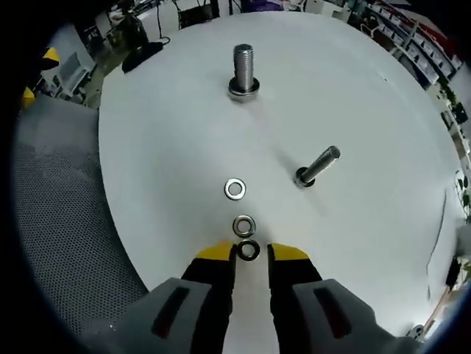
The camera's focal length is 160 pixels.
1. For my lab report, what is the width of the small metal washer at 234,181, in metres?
0.018 m
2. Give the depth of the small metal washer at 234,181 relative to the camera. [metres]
0.139 m
